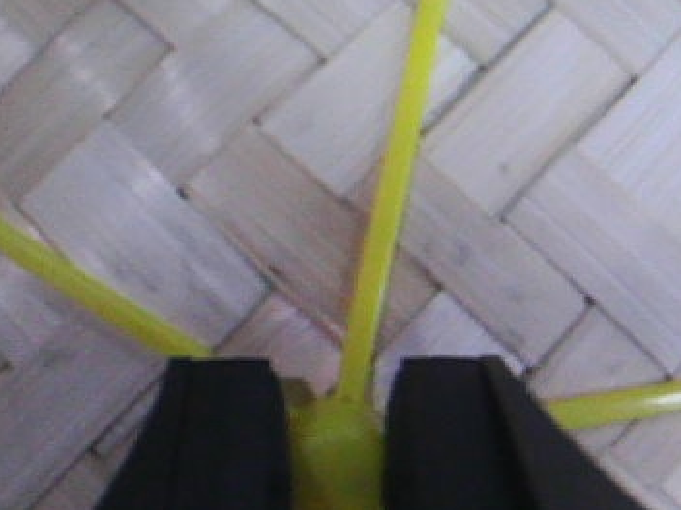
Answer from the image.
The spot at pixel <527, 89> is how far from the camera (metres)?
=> 0.136
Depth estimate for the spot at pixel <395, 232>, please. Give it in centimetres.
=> 13.2
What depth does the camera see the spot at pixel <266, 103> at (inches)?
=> 5.3
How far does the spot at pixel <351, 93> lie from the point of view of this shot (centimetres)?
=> 13.4
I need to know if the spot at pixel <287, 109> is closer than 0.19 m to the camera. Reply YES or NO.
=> YES
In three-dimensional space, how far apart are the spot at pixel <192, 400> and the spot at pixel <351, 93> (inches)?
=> 2.1
